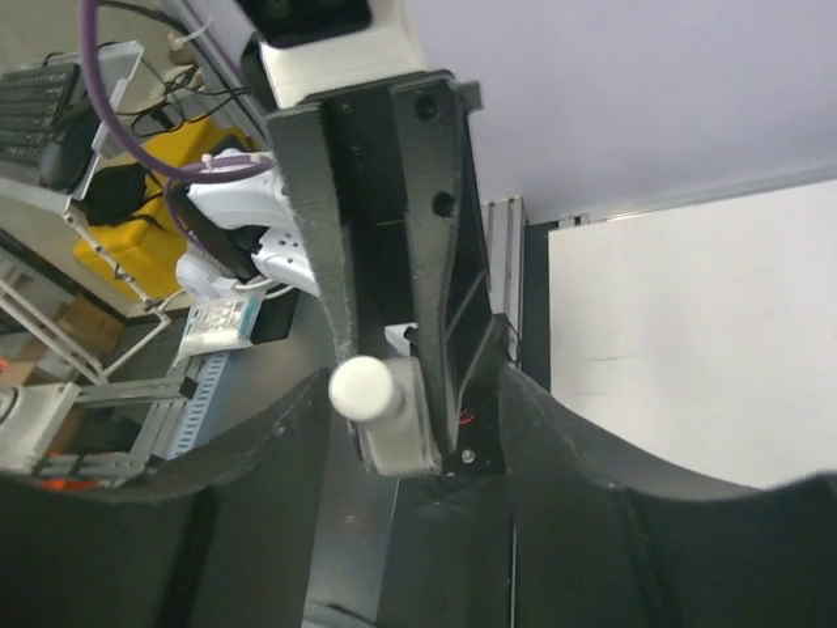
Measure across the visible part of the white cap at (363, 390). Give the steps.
Physical span ≈ 1.8 cm
Edge pixels: (355, 357), (371, 420)
Apparent span = √((371 − 355)² + (420 − 357)²) = 65 px
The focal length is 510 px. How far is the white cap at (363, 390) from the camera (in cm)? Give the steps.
Distance from the camera = focal length × physical span ÷ apparent span = 510 × 1.8 ÷ 65 = 14.1 cm
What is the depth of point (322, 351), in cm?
71.5
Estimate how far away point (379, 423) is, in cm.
14.7
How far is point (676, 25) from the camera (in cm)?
53.1
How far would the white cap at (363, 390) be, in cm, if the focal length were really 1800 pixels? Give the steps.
Distance from the camera = focal length × physical span ÷ apparent span = 1800 × 1.8 ÷ 65 = 49.8 cm
